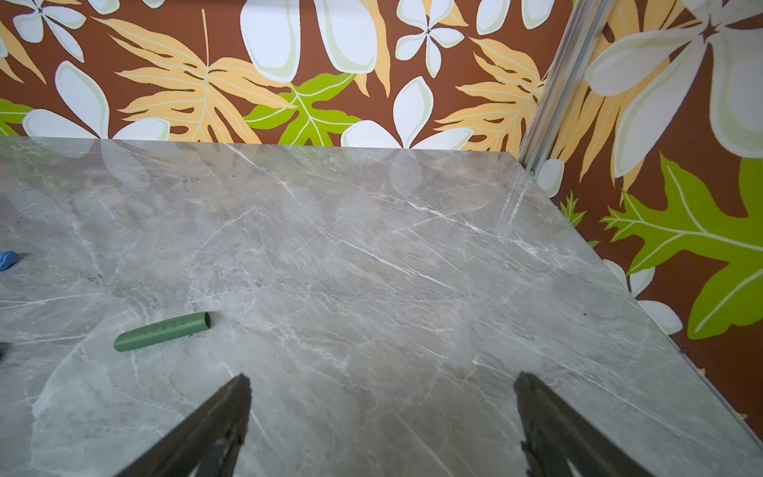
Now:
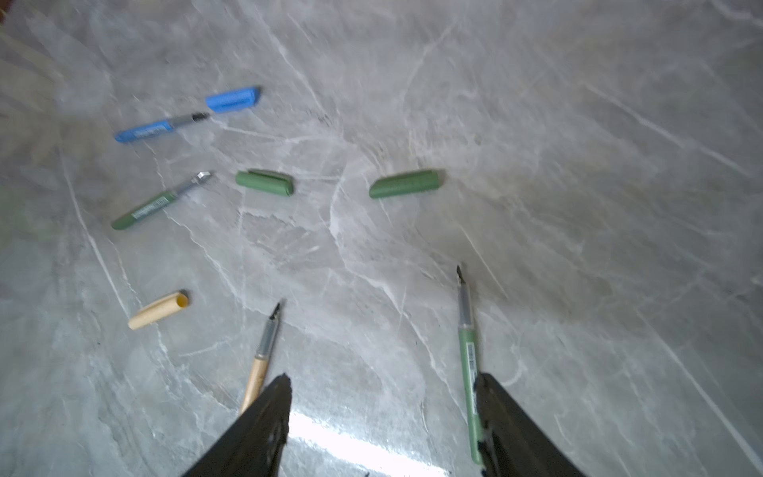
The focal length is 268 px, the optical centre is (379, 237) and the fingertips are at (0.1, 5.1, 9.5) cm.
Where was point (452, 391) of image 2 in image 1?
out of view
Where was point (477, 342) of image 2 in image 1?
out of view
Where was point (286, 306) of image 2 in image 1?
out of view
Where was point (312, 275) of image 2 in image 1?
out of view
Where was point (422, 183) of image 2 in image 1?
[184, 327]
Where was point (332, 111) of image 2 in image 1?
[109, 270]
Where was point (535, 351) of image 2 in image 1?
out of view
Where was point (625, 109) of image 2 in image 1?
[371, 254]
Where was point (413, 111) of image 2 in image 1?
[201, 265]
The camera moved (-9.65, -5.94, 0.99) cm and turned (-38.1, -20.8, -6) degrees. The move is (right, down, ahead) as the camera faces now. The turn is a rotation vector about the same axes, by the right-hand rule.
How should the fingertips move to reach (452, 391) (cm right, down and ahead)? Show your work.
In image 1: out of view, so can't triangulate
Depth by eye ≈ 19.5 cm
Right of the camera ≈ 5.3 cm
Down from the camera ≈ 10.4 cm
From the fingertips = (right, down, depth) − fingertips = (5.3, 10.4, 19.5) − (0.1, 5.1, 9.5) = (5.2, 5.3, 10.0) cm
Is that point where the fingertips would close? no
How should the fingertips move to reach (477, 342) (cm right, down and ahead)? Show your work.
In image 1: out of view, so can't triangulate
Depth by eye ≈ 19.7 cm
Right of the camera ≈ 7.2 cm
Down from the camera ≈ 7.2 cm
From the fingertips = (right, down, depth) − fingertips = (7.2, 7.2, 19.7) − (0.1, 5.1, 9.5) = (7.1, 2.1, 10.2) cm
Is that point where the fingertips would close? no
